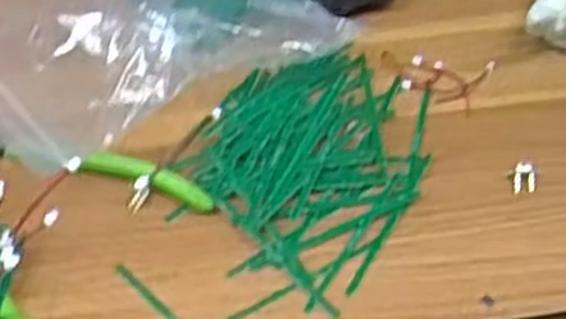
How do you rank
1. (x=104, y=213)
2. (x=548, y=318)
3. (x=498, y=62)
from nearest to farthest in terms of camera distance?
(x=548, y=318)
(x=104, y=213)
(x=498, y=62)

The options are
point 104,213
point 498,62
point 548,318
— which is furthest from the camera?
point 498,62

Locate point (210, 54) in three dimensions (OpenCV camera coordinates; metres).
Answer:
(-0.037, -0.054, 0.501)

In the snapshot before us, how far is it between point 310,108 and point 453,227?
9.9cm

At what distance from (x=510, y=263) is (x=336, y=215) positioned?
8.4 centimetres

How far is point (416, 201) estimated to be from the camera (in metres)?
0.45

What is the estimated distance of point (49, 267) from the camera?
442 millimetres

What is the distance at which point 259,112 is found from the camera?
48.5 cm

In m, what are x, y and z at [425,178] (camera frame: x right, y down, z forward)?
(0.070, 0.009, 0.460)

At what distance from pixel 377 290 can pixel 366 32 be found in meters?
0.16

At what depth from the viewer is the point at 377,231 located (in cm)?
44.3

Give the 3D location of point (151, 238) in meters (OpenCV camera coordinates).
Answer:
(-0.060, 0.037, 0.450)

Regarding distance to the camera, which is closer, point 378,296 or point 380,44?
point 378,296

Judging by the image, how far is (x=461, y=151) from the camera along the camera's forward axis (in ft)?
1.54

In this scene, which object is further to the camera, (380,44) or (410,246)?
(380,44)

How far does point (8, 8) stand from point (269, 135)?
17.3cm

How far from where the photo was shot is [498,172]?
1.509 feet

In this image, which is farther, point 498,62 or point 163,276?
point 498,62

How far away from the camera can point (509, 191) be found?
1.486 feet

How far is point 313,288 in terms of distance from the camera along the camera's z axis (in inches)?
16.81

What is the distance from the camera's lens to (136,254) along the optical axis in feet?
1.46

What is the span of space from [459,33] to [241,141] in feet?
0.46

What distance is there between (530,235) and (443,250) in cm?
4.3
